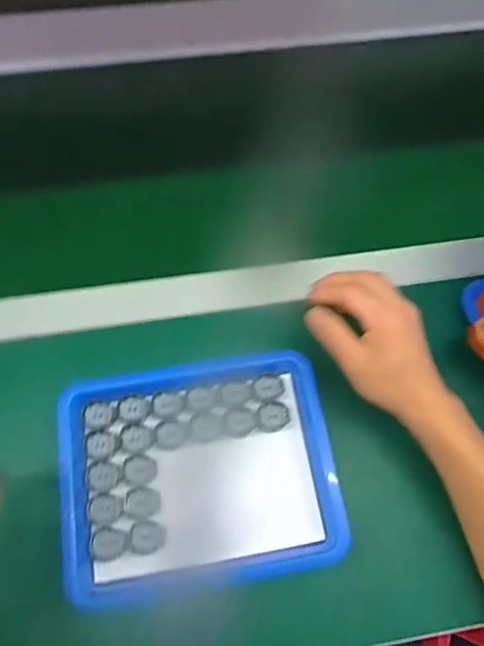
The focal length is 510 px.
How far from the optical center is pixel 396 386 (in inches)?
15.26

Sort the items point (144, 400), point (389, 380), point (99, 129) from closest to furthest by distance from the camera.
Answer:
point (389, 380)
point (144, 400)
point (99, 129)

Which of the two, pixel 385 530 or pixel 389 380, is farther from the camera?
pixel 385 530

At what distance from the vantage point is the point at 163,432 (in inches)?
17.16

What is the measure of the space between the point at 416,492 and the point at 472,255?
242 mm

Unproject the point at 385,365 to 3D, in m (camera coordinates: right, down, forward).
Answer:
(0.109, 0.032, 0.389)

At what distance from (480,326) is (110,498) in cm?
33.8

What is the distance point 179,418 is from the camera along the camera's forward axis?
0.441 meters

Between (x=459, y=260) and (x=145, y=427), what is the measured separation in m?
0.354

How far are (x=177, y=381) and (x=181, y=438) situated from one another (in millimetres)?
50

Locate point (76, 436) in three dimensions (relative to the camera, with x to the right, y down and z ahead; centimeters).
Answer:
(-13.8, 9.5, 42.6)

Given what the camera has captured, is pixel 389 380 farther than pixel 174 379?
No

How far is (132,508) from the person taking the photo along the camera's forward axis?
41.5cm

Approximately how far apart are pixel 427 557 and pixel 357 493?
79mm

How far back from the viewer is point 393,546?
0.463 meters

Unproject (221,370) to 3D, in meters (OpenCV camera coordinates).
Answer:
(-0.018, 0.043, 0.457)

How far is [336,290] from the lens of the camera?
42.0 cm

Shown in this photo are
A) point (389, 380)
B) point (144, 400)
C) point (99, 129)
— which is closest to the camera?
point (389, 380)

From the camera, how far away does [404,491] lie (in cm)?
47.1

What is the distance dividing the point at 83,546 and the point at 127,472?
0.063 meters

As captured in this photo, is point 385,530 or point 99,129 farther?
point 99,129

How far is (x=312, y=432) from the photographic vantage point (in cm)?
43.2

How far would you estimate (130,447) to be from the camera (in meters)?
0.430
